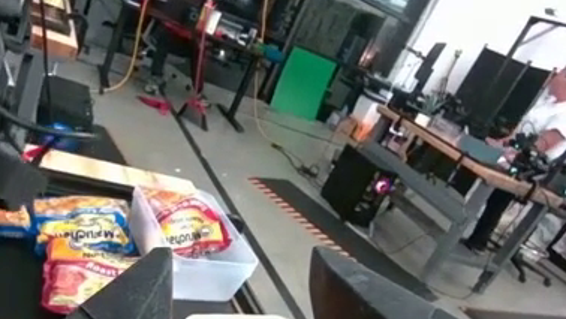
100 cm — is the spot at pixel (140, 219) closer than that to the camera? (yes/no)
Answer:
Yes
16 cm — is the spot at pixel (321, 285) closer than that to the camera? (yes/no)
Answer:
Yes
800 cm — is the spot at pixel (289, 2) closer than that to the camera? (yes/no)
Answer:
Yes
